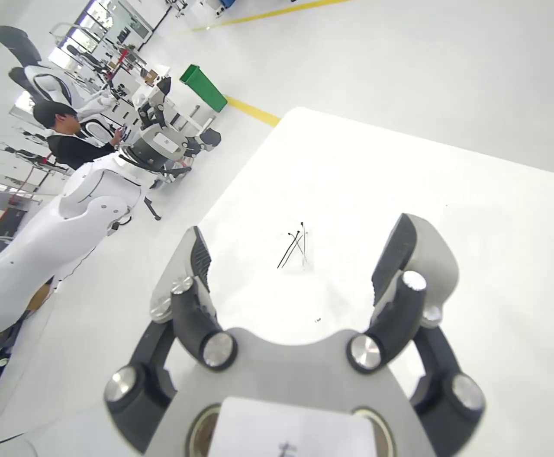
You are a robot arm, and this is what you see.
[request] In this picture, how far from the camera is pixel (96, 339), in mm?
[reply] Roughly 1925 millimetres.
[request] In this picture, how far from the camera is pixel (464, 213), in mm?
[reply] Roughly 289 millimetres.
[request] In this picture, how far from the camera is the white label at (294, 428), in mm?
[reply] Roughly 42 millimetres.
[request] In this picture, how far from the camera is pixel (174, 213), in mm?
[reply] Roughly 2107 millimetres.
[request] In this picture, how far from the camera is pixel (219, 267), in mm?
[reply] Roughly 509 millimetres.
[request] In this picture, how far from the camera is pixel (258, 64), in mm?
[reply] Roughly 2428 millimetres.
